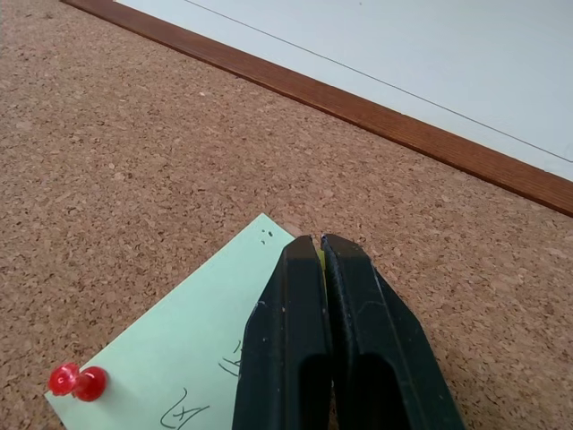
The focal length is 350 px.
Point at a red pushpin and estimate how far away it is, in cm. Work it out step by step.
Position in the image: (86, 384)
Opposite edges: (50, 377), (105, 386)
Apparent size = √((105 − 50)² + (386 − 377)²) = 56 px
Real size ≈ 1.3 cm
Depth = focal length × real size ÷ apparent size = 350 × 1.3 ÷ 56 = 8.1 cm
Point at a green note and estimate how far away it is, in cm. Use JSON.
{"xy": [172, 366], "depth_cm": 9.1}
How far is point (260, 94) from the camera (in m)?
0.17
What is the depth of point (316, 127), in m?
0.15
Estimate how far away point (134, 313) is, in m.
0.10
